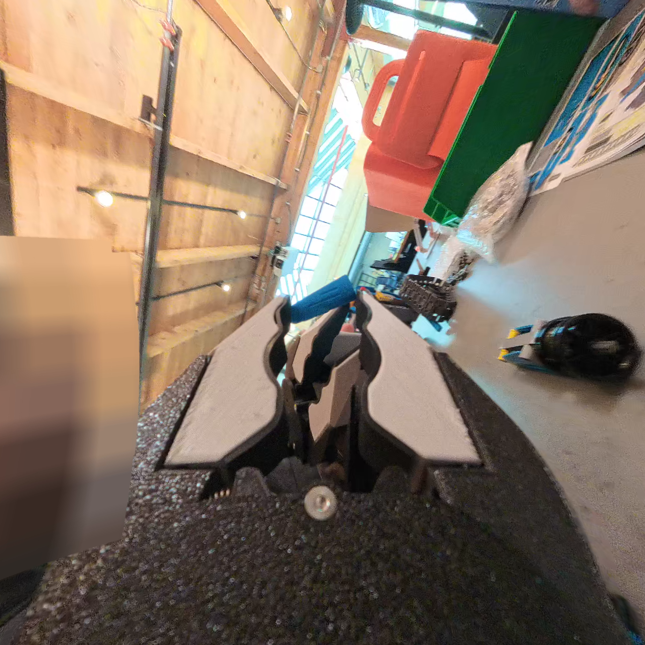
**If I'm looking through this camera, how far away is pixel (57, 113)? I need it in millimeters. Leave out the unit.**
2060

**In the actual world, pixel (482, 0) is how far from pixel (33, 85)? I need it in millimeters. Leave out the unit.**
2568

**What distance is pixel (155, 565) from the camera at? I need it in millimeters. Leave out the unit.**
44

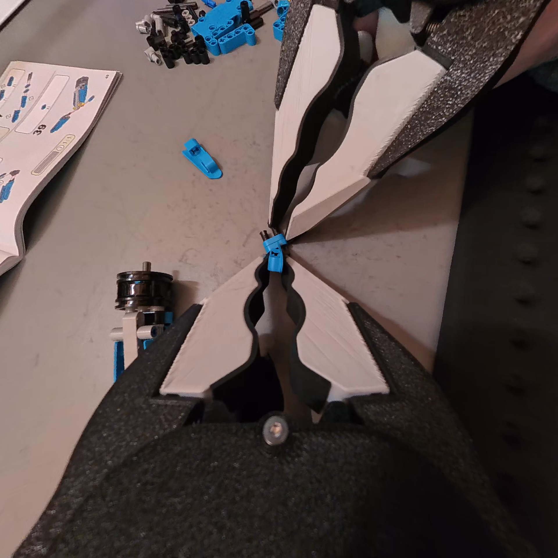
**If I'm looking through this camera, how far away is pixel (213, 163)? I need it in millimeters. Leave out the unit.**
174

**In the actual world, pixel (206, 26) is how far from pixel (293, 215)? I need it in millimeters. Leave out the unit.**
217

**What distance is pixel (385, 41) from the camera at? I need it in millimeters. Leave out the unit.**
189

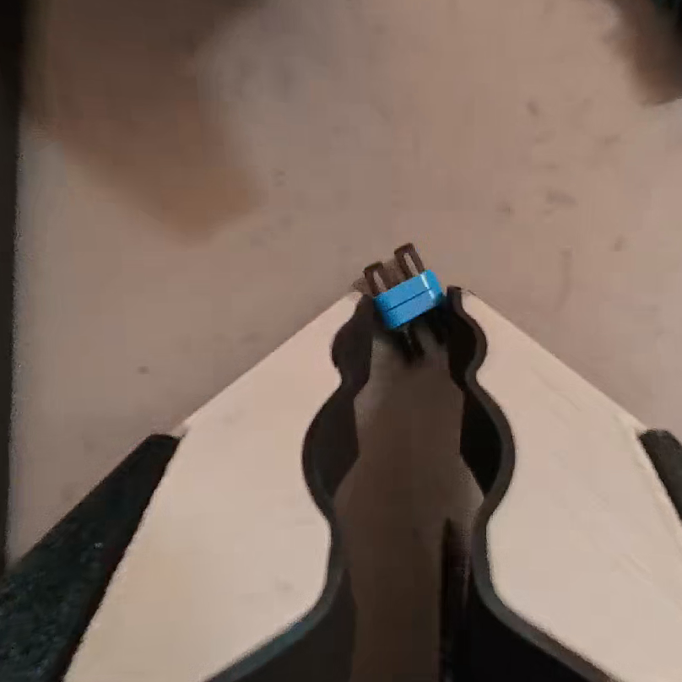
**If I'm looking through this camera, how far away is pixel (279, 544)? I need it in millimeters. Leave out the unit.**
78

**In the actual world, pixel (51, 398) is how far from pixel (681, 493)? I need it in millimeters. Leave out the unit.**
139

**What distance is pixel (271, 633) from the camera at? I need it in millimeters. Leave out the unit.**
68

